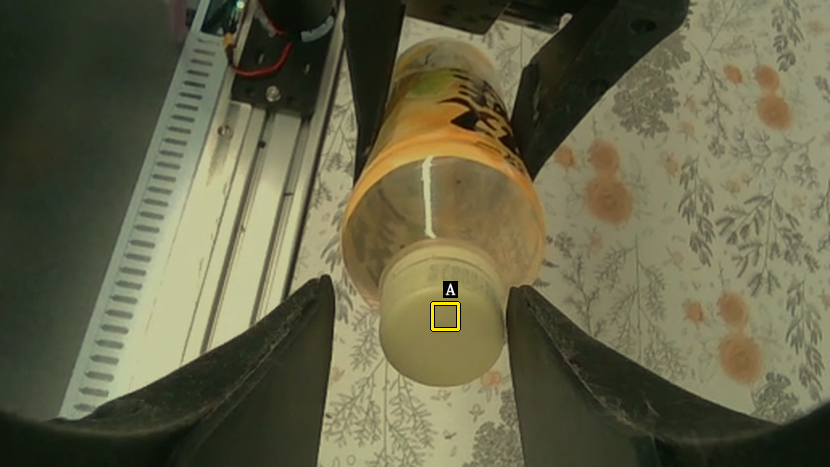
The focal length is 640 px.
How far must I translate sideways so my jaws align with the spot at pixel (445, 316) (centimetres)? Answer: right 0.6
